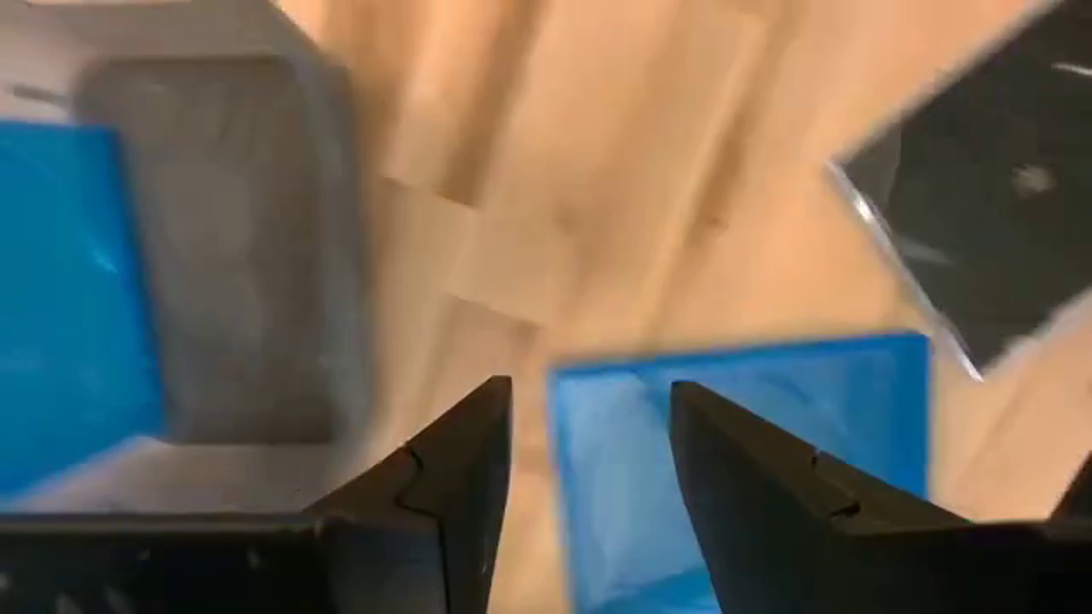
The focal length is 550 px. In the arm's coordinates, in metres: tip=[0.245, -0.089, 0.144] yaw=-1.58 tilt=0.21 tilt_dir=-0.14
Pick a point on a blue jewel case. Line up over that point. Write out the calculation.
Blue jewel case: pixel (623, 469)
Where the gripper would land: (563, 308)
Offset right in the image ≈ 0.032 m
Offset up in the image ≈ -0.083 m
Image right, in the arm's axes = (cos(yaw), sin(yaw)) = (cos(-1.58), sin(-1.58)) = (-0.009, -1.000)
Image up, in the arm's axes = (-sin(yaw), cos(yaw)) = (1.000, -0.009)
Move = offset right × image right + offset up × image up = 0.032 × (-0.009, -1.000) + (-0.083) × (1.000, -0.009) = (-0.083, -0.031) m
Target = tip + move = (0.245, -0.089) + (-0.083, -0.031) = (0.162, -0.120) m
Length of the move = √((-0.083)² + (-0.031)²) = 0.089 m
Lined up before moving (within 0.02 m)? 0.089 ≥ 0.02, so no
